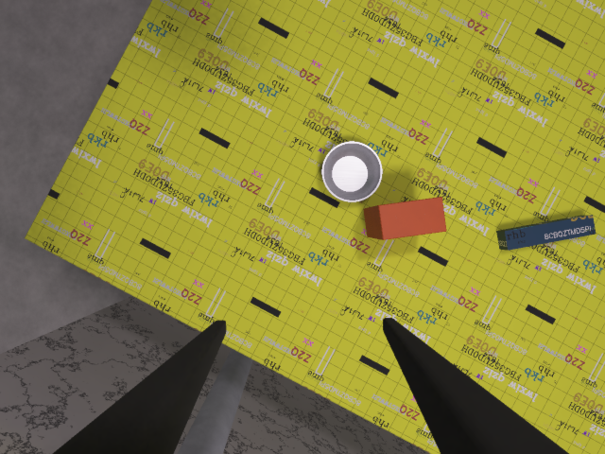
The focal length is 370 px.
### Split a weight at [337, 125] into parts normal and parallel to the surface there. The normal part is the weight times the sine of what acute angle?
90°

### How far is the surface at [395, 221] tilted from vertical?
90°

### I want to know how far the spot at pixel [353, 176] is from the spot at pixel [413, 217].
125 mm

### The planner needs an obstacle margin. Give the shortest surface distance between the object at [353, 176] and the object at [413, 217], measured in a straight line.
12 mm

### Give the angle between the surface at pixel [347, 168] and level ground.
0°

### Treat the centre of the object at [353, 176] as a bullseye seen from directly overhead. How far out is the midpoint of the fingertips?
130 mm

